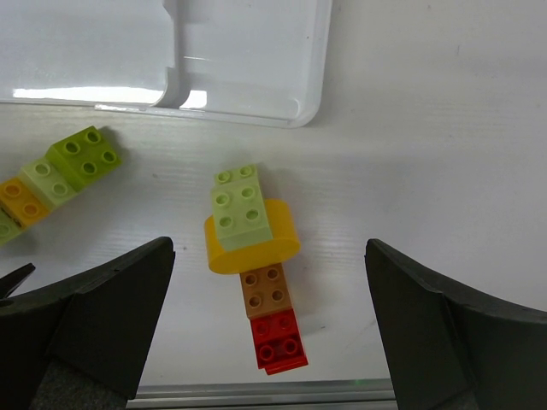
In real life, the pale green brick at pixel (40, 177) is about 3.1cm long.
To fit around the pale green brick at pixel (40, 177), the fingers should spread 2.2cm.
